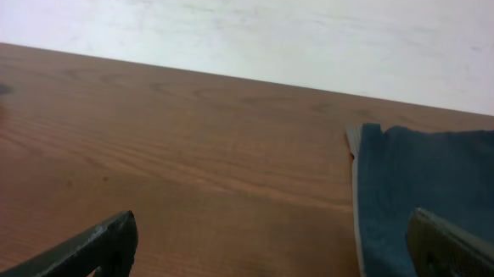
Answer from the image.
Would a move to the left bring the gripper in line with the cloth @ [467, 174]? (yes/no)
no
Along the line the hand is pointing, how far ahead of the fingertips does the cloth @ [467, 174] lie?
25.5 centimeters
